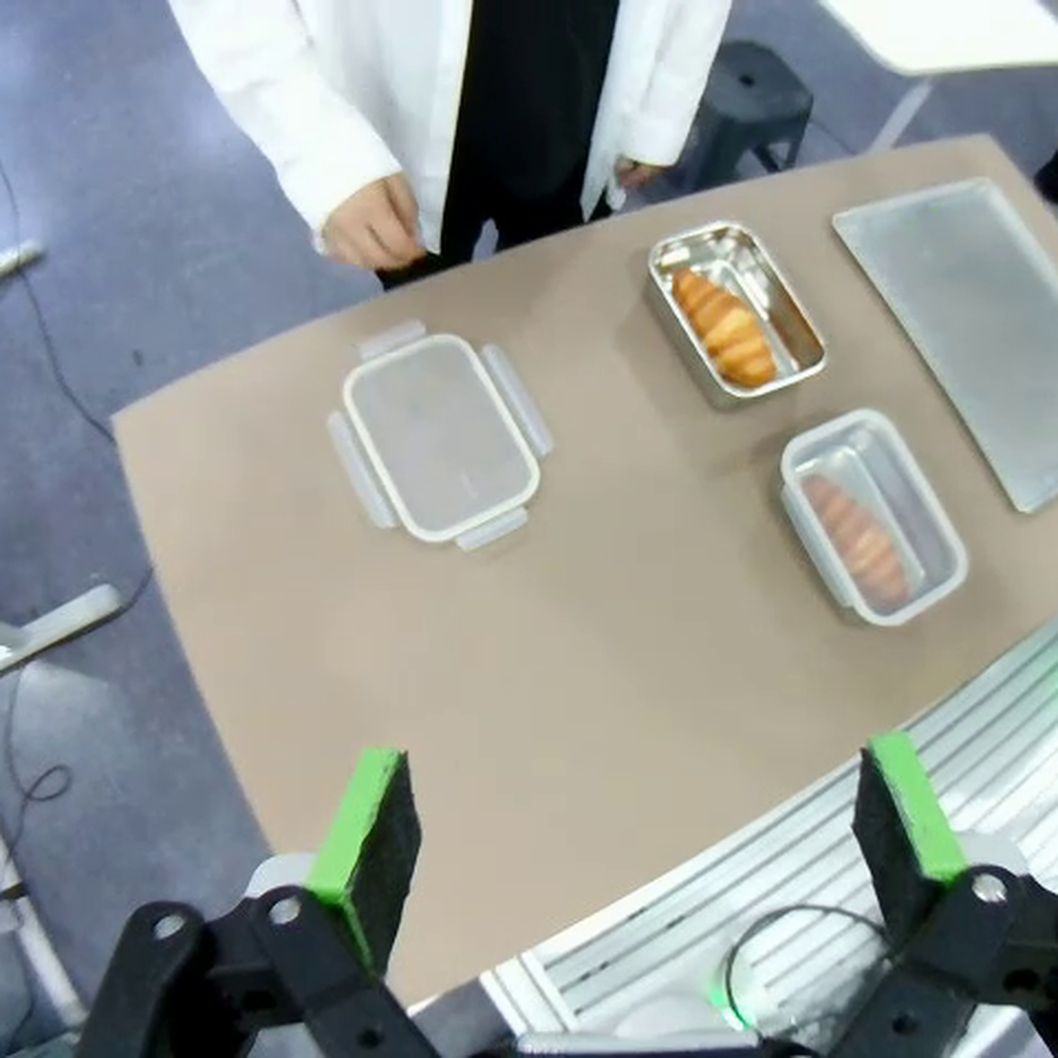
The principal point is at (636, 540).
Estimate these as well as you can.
Query: Find the golden-brown croissant bread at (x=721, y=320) in the camera frame (x right, y down, z forward) and report its coordinates in metres.
Result: (0.082, -0.212, 0.747)
Query: Where is the lid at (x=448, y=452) located with respect to the camera? Answer as x, y, z in metres, with axes x right, y down, z forward.
Result: (-0.168, -0.079, 0.698)
